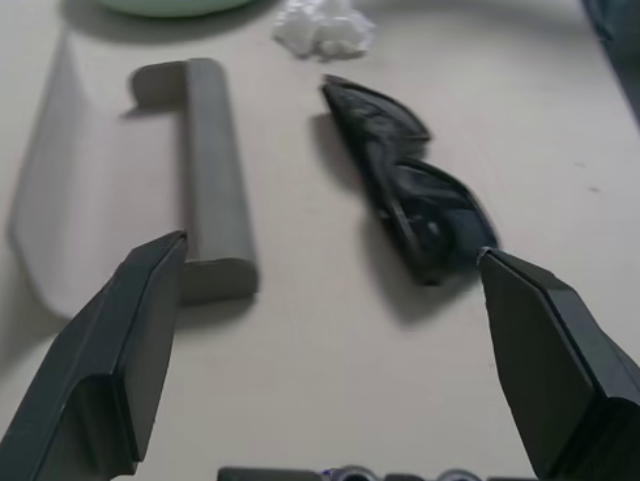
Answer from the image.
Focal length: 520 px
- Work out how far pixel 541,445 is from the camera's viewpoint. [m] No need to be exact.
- 0.10 m
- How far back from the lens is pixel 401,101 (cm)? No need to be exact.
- 31 cm
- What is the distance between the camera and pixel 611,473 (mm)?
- 83 mm
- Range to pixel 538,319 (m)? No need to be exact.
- 0.10 m
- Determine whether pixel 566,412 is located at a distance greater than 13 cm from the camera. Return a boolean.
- false
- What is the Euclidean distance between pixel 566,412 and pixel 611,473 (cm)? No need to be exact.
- 1 cm
